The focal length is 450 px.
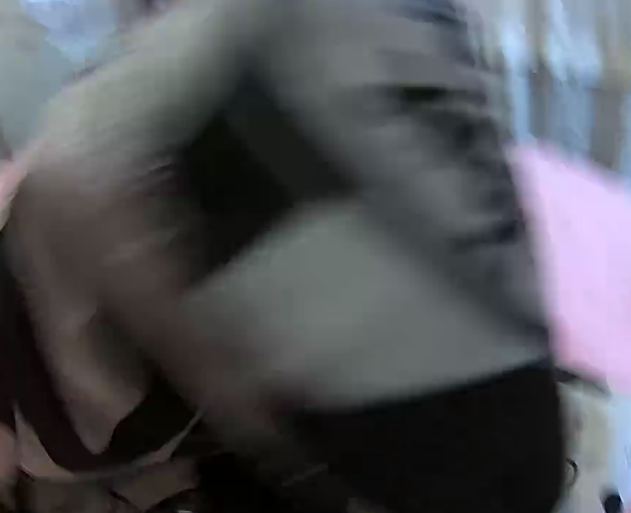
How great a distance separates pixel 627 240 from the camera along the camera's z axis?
1.216 ft

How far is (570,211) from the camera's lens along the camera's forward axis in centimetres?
41.8

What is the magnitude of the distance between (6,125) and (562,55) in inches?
76.83

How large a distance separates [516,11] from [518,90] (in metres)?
0.182

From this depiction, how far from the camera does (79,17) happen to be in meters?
1.500

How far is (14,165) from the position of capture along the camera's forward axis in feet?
3.378

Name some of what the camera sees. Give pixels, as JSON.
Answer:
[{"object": "garment", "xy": [305, 249]}]

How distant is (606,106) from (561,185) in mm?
411

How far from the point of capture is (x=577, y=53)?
701mm

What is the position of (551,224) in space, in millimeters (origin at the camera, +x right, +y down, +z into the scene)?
(239, -38, 406)

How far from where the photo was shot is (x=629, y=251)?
35.8 cm

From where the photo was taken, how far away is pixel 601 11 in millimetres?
629

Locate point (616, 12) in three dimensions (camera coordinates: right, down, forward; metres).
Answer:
(0.568, -0.481, 0.606)

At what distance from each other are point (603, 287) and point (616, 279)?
2.3 cm

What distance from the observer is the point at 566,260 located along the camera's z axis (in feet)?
1.175
